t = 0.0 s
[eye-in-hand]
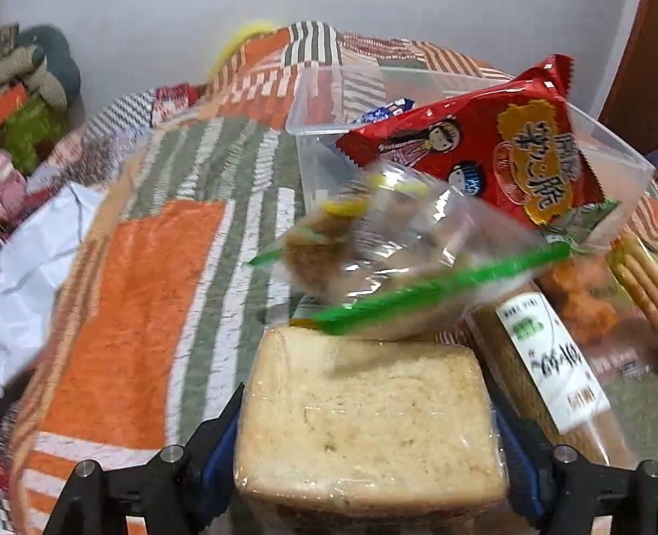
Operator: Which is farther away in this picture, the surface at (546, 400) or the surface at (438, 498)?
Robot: the surface at (546, 400)
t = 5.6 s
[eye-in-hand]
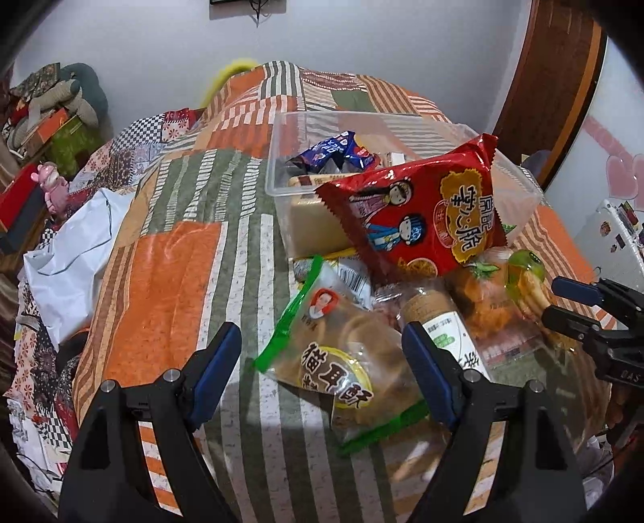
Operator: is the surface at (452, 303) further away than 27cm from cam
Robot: nope
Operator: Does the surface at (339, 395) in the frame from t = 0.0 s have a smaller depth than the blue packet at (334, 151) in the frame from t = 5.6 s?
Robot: yep
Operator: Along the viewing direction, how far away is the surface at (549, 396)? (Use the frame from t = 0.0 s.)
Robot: 8.9cm
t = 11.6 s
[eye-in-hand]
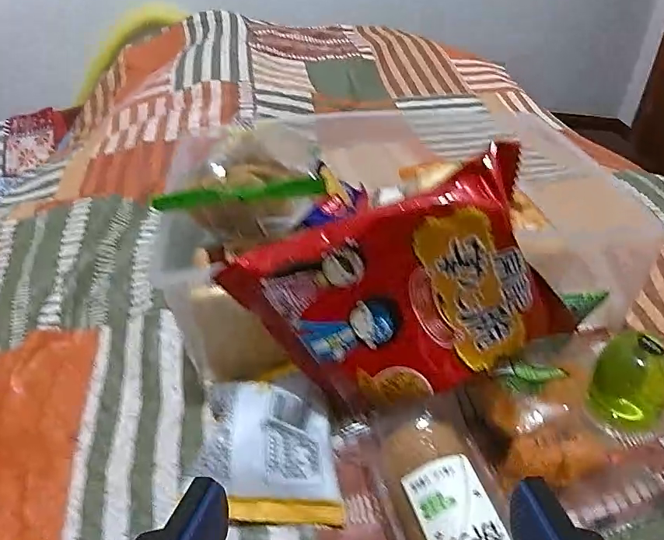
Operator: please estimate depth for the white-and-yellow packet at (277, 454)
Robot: 17.5cm
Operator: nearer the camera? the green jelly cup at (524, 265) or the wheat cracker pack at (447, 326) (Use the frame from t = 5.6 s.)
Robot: the wheat cracker pack
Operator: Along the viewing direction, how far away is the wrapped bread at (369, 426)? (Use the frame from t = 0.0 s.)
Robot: 7.9cm
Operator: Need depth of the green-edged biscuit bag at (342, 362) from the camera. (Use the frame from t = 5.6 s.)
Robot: 11.3cm
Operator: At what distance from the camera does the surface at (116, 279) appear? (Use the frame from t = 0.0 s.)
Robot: 21.2cm
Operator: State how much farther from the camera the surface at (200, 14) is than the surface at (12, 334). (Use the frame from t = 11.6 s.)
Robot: 45.6cm
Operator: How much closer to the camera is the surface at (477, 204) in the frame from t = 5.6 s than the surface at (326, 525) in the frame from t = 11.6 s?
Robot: 3.9cm
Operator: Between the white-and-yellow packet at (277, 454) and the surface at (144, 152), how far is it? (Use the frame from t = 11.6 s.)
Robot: 40.3cm
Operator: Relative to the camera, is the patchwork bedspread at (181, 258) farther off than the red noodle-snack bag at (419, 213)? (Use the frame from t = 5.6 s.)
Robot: yep
